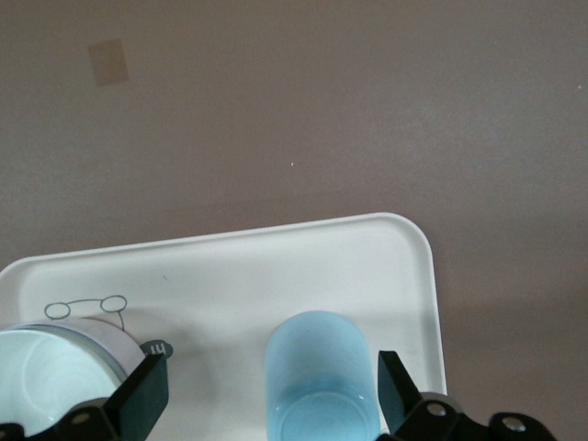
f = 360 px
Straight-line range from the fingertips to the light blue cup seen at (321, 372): twenty-four millimetres.
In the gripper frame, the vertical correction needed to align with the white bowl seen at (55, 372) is forty-three millimetres down.
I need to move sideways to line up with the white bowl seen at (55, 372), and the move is one hundred fifty-one millimetres left.
